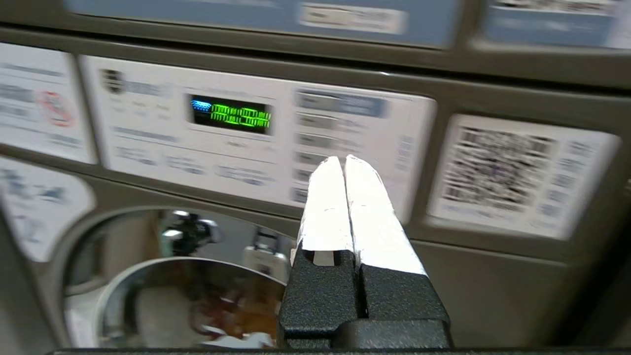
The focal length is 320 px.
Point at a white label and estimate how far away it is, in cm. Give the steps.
Pixel: (522, 169)
Edges: (441, 160), (594, 188)
Apparent span = √((594 - 441)² + (188 - 160)²) = 156 px
True span ≈ 11.0 cm
Depth = focal length × true span / apparent span = 320 × 11.0 / 156 = 22.6 cm
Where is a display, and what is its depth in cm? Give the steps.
Pixel: (244, 116)
Edges: (227, 128), (231, 99)
Apparent span = √((231 - 227)² + (128 - 99)²) = 29 px
True span ≈ 2.3 cm
Depth = focal length × true span / apparent span = 320 × 2.3 / 29 = 25.4 cm
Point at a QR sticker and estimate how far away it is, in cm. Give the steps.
Pixel: (498, 166)
Edges: (450, 161), (546, 177)
Apparent span = √((546 - 450)² + (177 - 161)²) = 97 px
True span ≈ 6.9 cm
Depth = focal length × true span / apparent span = 320 × 6.9 / 97 = 22.8 cm
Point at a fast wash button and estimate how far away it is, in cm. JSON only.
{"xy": [42, 110], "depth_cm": 30.3}
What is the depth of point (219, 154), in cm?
27.5
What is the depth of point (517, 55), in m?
0.201
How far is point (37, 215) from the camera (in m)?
0.372
